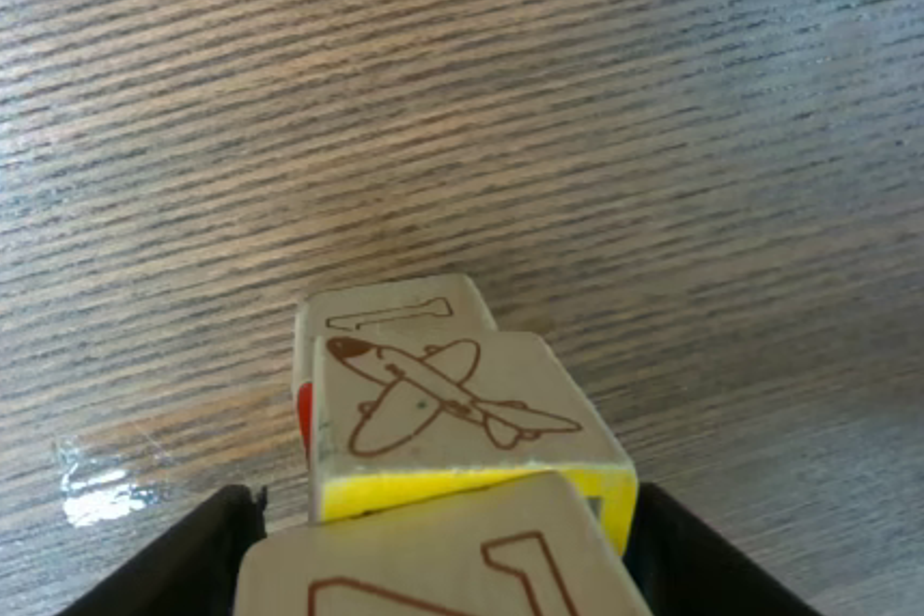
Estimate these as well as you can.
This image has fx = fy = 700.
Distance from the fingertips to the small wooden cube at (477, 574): 31 mm.
